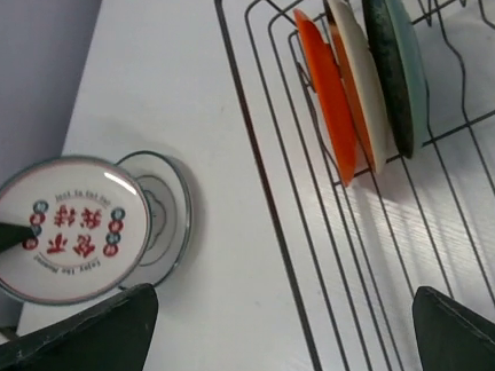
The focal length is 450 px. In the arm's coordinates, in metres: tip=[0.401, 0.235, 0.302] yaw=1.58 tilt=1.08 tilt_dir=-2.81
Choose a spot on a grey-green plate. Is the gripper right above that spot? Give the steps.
Grey-green plate: at (395, 53)
Spot straight below the gripper: (460, 295)
Error right in the image: about -0.008 m
Error up in the image: about 0.160 m
Image right, in the arm's axes = (cos(yaw), sin(yaw)) = (cos(1.58), sin(1.58)) = (-0.009, 1.000)
Image up, in the arm's axes = (-sin(yaw), cos(yaw)) = (-1.000, -0.009)
Move = error right * image right + error up * image up = -0.008 * (-0.009, 1.000) + 0.160 * (-1.000, -0.009) = (-0.160, -0.009) m
New position = tip + move = (0.401, 0.235) + (-0.160, -0.009) = (0.241, 0.226) m
Distance to move = sqrt((-0.160)^2 + (-0.009)^2) = 0.160 m
Lined up (within 0.02 m)? 0.160 >= 0.02, so no
